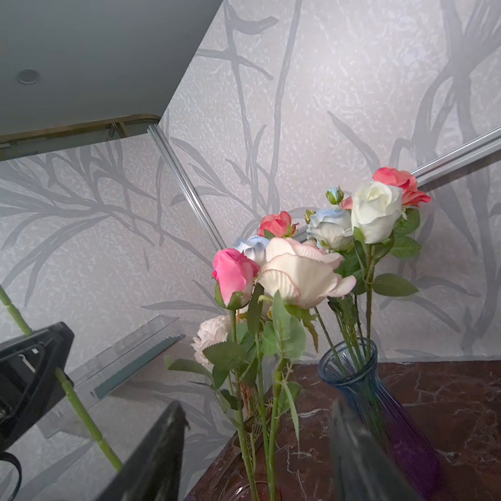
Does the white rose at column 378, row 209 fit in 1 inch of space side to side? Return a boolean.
false
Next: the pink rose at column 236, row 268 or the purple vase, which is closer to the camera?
pink rose
